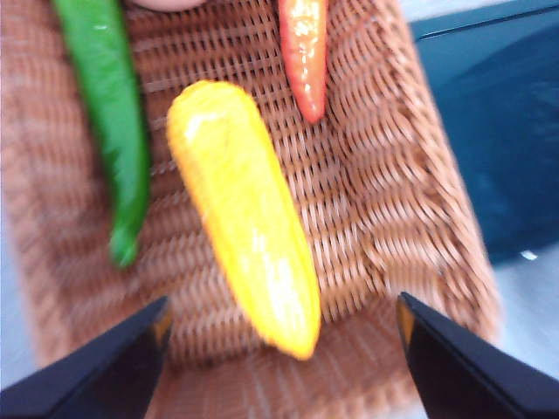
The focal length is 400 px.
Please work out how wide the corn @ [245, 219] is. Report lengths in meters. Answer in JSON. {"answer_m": 0.045}
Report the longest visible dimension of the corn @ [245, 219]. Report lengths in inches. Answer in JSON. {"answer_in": 5.7}
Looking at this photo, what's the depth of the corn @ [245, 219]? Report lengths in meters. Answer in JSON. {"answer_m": 0.189}
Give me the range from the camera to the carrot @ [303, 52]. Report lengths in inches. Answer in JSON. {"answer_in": 8.8}
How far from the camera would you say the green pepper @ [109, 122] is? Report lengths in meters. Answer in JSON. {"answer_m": 0.206}
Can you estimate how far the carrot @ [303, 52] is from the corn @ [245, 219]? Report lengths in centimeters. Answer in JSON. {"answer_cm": 10.4}
